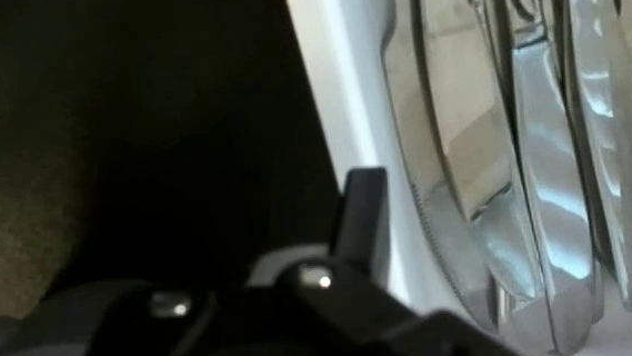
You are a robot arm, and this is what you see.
Query: Which has the larger distance to the camera, the surface at (301, 348) or the surface at (448, 100)?
Result: The surface at (448, 100).
Query: Work out whether the surface at (532, 283) or the surface at (363, 239) is the more distant one.
Result: The surface at (532, 283).
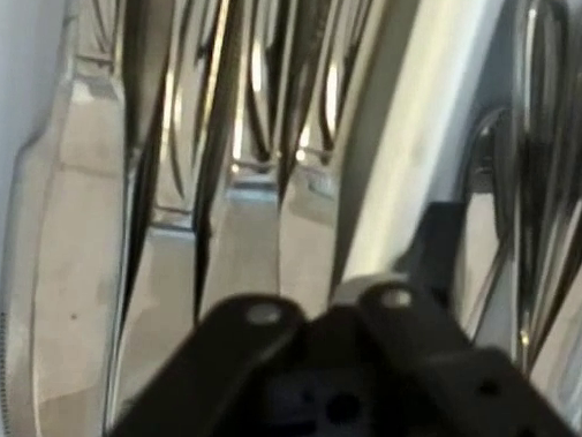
Query: Which has the larger distance to the camera, the surface at (21, 398) or the surface at (202, 77)?
Result: The surface at (21, 398).
Query: Work out whether the knives at (78, 256) or the surface at (300, 367) is the more distant one.
Result: The knives at (78, 256).
